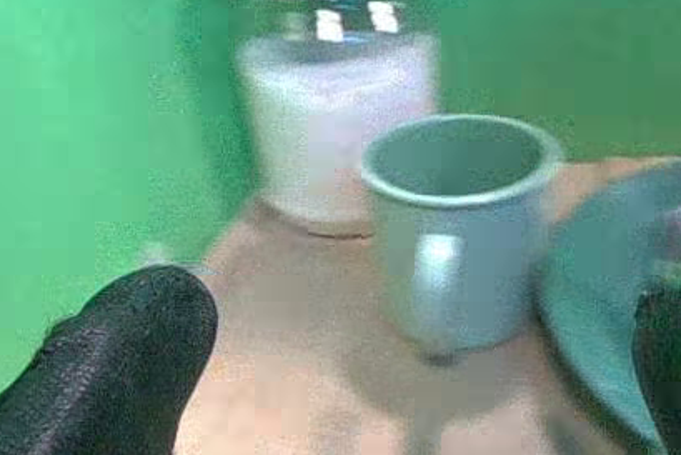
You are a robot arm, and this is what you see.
camera-to-cup distance (m):
0.319
the cup longest dimension (m):
0.105
the cup span across (m):
0.069
